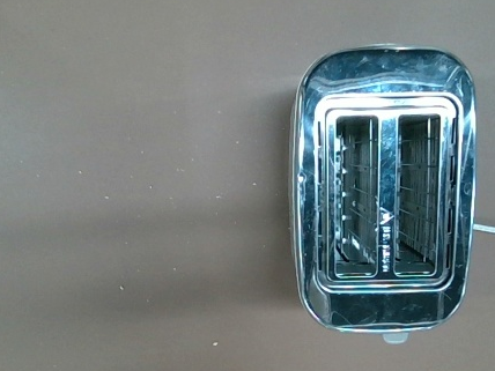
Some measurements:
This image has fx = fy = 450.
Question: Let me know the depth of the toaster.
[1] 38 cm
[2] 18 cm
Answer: [1] 38 cm

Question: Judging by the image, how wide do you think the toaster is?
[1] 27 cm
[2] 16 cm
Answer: [2] 16 cm

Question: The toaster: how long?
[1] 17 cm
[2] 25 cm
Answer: [2] 25 cm

